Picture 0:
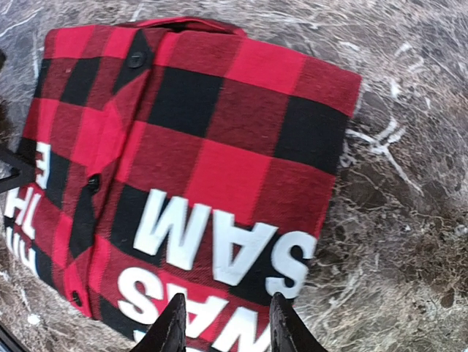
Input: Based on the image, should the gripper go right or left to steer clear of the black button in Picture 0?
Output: right
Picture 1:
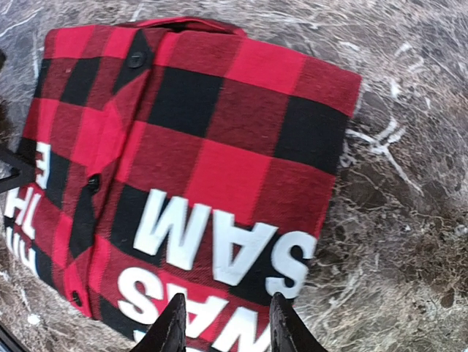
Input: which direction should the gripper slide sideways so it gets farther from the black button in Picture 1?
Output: right
